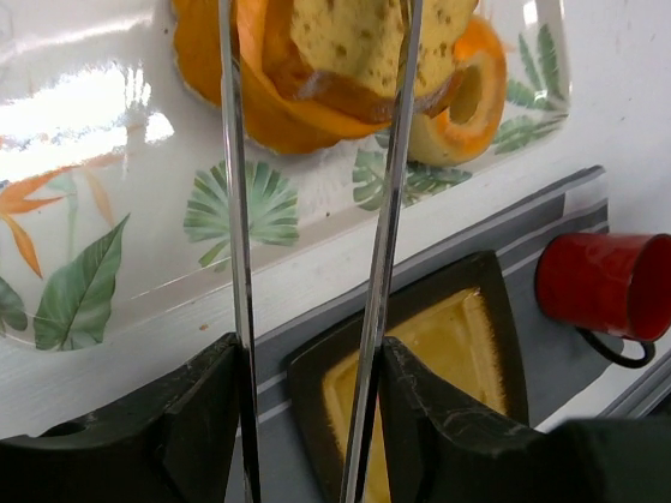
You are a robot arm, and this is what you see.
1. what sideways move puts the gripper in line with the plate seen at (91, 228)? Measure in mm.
116 mm to the left
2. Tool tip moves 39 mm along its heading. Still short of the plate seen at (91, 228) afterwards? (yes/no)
yes
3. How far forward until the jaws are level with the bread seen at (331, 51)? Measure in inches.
~3.8 in
